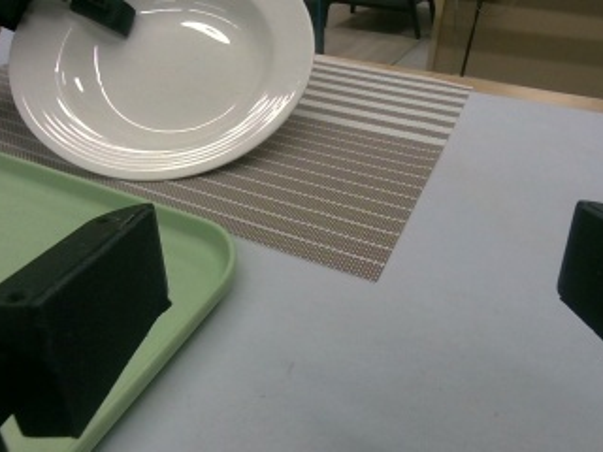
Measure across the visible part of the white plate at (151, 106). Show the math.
Real size ≈ 19.5 cm
Edges: (14, 90), (302, 90)
Size in the image = 302 - 14 = 288 px
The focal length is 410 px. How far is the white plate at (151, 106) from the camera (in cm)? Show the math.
Distance from the camera = focal length · real size / size in the image = 410 · 19.5 / 288 = 27.8 cm
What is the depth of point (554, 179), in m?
0.275
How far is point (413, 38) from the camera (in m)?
3.137
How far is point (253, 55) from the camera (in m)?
0.304
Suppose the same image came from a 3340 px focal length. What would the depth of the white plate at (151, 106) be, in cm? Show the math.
Distance from the camera = focal length · real size / size in the image = 3340 · 19.5 / 288 = 226.1 cm
